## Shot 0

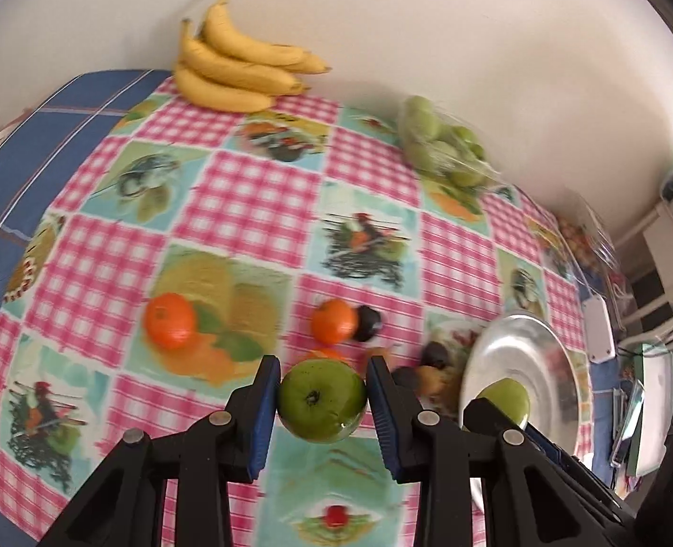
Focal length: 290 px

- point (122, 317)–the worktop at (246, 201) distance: 161 millimeters.
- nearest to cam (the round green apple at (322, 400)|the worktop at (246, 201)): The round green apple.
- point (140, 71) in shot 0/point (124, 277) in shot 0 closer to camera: Point (124, 277) in shot 0.
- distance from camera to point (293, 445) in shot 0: 185 millimeters.
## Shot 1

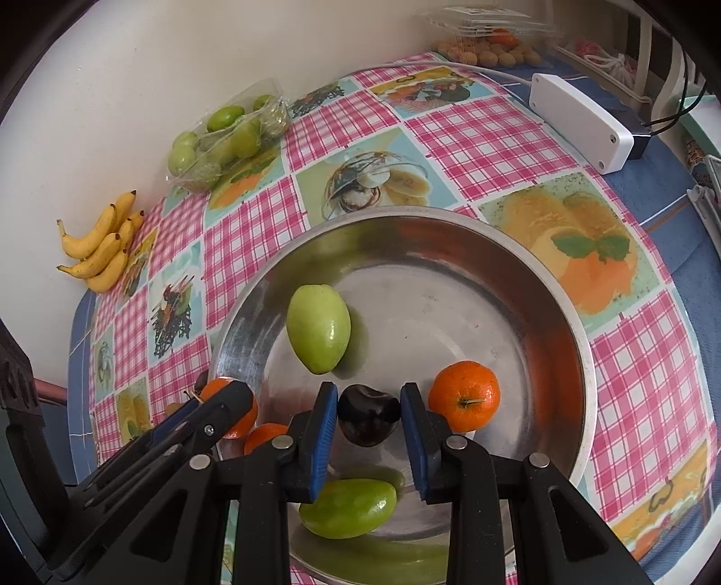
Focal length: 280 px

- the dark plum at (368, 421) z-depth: 109 millimeters.
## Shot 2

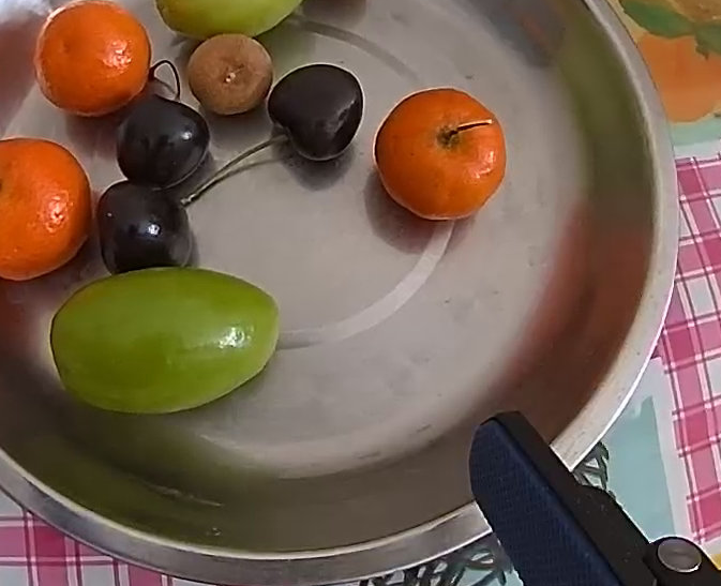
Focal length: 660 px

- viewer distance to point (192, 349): 151 millimeters.
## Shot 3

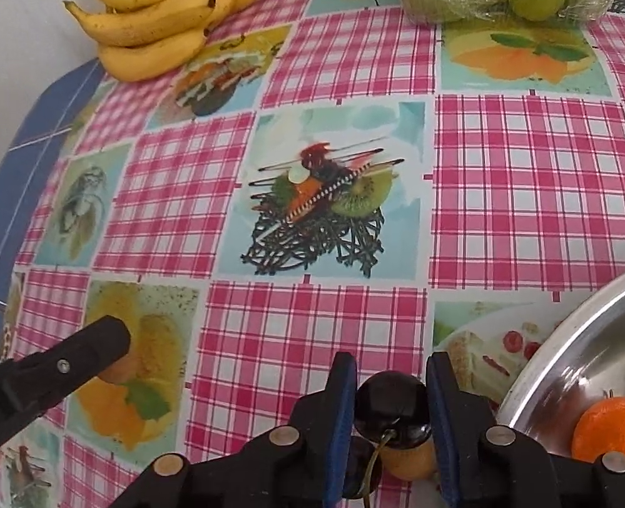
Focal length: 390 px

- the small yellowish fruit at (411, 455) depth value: 129 millimeters.
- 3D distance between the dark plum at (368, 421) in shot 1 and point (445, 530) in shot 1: 100 millimeters.
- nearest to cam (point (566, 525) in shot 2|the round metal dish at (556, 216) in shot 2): Point (566, 525) in shot 2.
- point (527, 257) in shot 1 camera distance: 127 millimeters.
